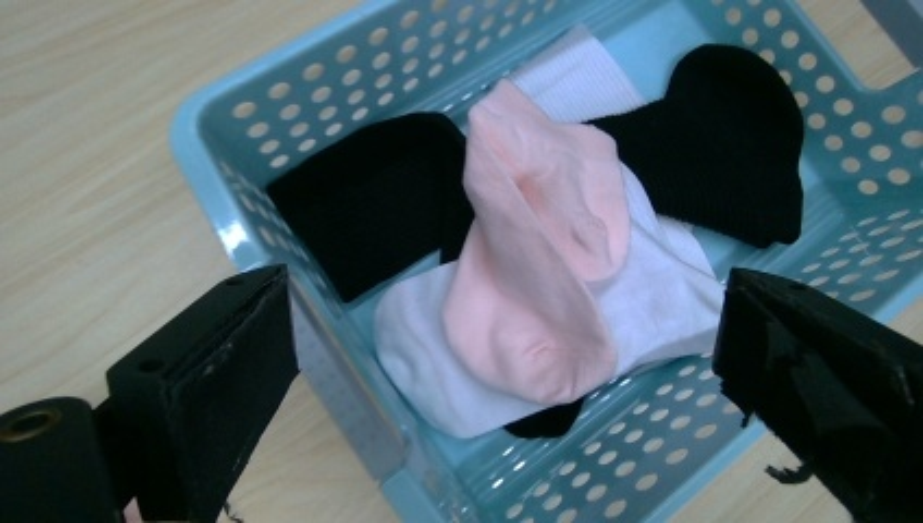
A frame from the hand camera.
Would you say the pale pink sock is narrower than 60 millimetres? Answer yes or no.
no

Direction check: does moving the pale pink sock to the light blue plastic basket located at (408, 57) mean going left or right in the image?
left

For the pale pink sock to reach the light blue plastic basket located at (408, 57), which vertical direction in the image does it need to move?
up

